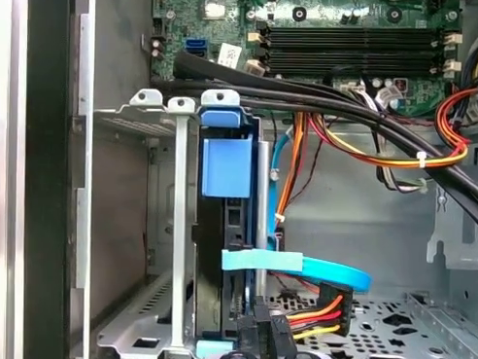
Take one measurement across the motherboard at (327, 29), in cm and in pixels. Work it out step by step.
Physical size ≈ 24.2 cm
Edge pixels: (154, 29), (459, 29)
Size in the image = 459 − 154 = 305 px
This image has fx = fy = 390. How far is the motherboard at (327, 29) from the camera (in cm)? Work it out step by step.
Distance from the camera = focal length × physical size / size in the image = 390 × 24.2 / 305 = 30.9 cm
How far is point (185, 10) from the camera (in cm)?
31.7
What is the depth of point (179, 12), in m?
0.317
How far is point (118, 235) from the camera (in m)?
0.266
